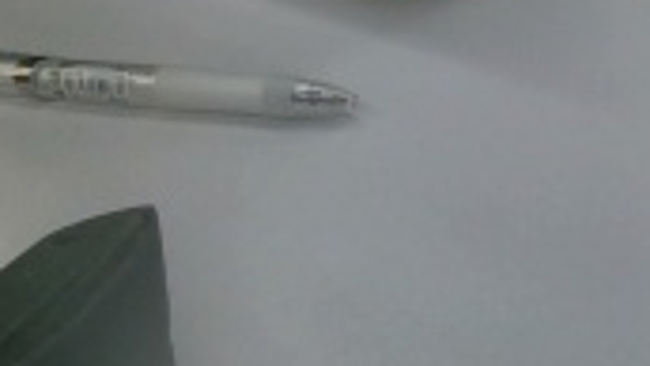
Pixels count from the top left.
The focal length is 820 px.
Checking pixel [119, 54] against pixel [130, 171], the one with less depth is pixel [130, 171].
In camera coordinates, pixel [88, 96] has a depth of 0.234 m.
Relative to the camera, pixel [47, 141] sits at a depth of 0.229 m.
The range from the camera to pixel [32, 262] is 0.084 m.
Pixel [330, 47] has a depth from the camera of 0.240 m.
